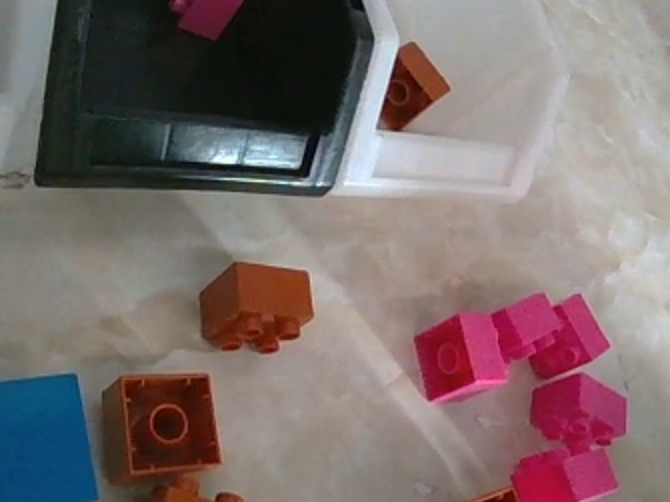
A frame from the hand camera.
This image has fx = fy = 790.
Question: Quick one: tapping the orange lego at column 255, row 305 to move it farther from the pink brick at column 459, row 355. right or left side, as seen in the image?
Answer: right

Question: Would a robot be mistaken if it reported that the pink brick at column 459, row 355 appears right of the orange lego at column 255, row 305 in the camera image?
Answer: no

